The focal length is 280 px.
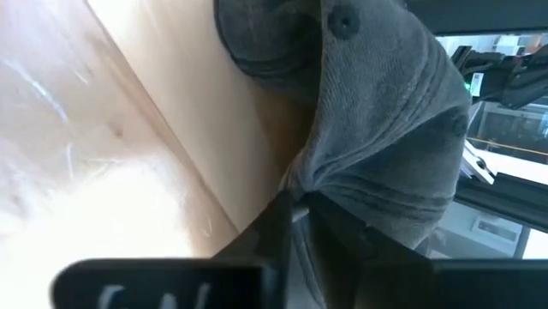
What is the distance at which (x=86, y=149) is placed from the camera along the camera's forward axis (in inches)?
3.84

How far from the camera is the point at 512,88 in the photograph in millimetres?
390

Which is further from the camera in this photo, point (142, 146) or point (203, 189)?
point (203, 189)

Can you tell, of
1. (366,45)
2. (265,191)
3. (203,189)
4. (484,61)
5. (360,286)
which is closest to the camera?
(360,286)

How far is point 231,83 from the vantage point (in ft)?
0.449

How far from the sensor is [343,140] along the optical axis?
10.6 cm

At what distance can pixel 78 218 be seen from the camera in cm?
10.2

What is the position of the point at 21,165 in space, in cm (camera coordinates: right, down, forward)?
(-7.9, 0.2, 8.6)

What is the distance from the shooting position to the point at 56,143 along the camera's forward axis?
3.57 inches

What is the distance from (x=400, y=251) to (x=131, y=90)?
4.05 inches

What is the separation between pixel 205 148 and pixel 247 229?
0.072 metres

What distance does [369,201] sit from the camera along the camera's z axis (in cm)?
12.5

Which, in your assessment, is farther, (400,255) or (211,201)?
(211,201)

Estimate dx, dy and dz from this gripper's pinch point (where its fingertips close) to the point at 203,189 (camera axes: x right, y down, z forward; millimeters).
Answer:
(-47, -3, 32)

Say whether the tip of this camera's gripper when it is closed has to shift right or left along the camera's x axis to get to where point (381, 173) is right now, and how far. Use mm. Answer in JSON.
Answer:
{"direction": "right", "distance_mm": 37}

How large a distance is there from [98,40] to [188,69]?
3.5 centimetres

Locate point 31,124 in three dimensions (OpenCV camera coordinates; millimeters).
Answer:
(-76, -10, 85)

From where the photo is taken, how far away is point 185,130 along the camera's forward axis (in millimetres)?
125

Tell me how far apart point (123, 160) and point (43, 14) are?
5.2cm

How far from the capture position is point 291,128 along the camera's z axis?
182 mm

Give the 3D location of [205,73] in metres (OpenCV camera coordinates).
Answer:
(-0.032, -0.038, 0.124)

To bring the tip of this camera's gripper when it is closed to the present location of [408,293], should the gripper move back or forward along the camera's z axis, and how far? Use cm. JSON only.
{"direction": "back", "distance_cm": 6.8}

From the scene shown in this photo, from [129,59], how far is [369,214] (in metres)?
0.115

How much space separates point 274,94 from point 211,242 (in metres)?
0.092

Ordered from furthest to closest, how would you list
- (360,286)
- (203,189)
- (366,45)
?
(203,189)
(366,45)
(360,286)

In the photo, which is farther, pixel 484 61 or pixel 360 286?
pixel 484 61

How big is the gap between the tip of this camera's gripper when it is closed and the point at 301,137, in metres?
0.091
